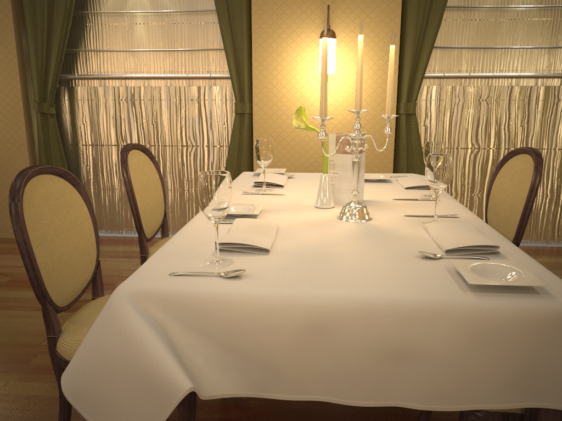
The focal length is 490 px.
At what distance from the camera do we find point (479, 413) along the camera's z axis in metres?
1.18

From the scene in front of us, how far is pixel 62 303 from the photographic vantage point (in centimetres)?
152

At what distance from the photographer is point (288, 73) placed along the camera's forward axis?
3647 millimetres

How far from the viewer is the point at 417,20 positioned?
138 inches

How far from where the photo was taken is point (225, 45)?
3.66 meters

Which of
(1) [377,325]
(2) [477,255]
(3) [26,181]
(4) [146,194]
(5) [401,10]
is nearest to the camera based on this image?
(1) [377,325]

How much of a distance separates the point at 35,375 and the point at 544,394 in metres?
1.95

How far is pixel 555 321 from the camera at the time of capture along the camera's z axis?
3.23 feet

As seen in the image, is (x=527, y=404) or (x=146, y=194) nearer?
(x=527, y=404)

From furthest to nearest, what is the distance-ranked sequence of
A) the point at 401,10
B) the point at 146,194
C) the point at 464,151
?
1. the point at 464,151
2. the point at 401,10
3. the point at 146,194

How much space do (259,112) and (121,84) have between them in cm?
118

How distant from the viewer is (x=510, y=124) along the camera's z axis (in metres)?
3.77

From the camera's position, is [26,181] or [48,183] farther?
[48,183]

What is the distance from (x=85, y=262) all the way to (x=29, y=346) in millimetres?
987

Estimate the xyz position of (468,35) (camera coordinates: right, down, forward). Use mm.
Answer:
(1431, -1330, 3704)

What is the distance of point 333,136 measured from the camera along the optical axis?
72.5 inches

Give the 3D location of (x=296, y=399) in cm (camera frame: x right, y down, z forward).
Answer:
(3, 41, 106)

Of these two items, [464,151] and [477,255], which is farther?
[464,151]

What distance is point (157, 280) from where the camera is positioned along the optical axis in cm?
109

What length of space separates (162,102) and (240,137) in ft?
2.36

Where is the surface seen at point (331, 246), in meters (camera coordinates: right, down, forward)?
(0.14, 0.10, 1.35)

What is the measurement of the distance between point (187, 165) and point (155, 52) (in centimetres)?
93

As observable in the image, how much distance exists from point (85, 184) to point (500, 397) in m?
3.83
